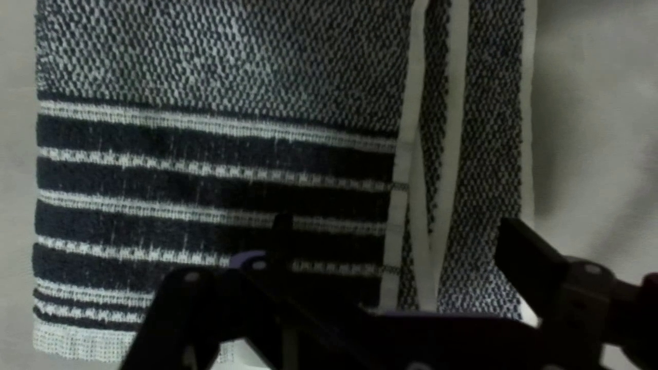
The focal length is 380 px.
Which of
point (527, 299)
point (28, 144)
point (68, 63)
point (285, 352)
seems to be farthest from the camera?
point (28, 144)

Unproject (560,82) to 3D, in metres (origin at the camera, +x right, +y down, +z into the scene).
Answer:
(0.125, -0.056, 0.205)

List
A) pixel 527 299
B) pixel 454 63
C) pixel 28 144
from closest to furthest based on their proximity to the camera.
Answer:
1. pixel 527 299
2. pixel 454 63
3. pixel 28 144

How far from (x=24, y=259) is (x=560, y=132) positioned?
0.303 meters

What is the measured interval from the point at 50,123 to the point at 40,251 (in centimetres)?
5.7

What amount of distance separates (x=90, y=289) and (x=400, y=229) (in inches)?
5.60

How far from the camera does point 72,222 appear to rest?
165 millimetres

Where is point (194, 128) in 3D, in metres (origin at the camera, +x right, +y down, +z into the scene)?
(-0.059, -0.026, 0.165)

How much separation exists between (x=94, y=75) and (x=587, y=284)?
0.195 meters

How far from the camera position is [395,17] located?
173 millimetres

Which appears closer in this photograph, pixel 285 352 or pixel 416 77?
pixel 285 352

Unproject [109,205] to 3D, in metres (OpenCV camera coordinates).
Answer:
(-0.095, 0.008, 0.164)

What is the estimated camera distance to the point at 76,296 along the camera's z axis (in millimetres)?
165

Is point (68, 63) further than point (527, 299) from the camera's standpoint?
Yes

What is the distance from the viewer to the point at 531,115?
0.205m

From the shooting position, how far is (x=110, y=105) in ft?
0.531

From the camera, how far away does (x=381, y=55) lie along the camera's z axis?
175 millimetres

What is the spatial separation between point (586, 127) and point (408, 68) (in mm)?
110

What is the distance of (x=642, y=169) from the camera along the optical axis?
20.8 centimetres

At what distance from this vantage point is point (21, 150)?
0.205 meters

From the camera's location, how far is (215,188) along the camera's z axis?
168 millimetres

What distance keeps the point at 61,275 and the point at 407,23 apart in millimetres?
192
